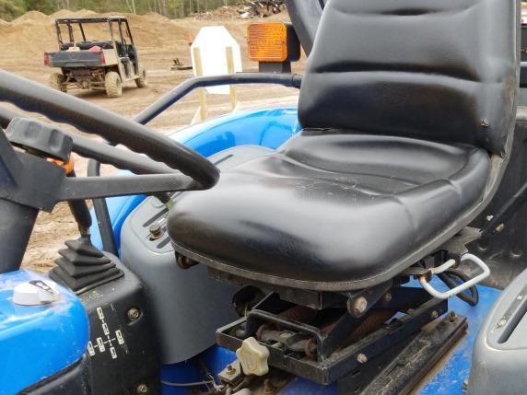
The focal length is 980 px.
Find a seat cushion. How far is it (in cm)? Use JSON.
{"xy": [330, 207], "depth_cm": 139.8}
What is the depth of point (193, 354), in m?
1.803
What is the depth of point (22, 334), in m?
1.049
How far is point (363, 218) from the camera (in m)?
1.378
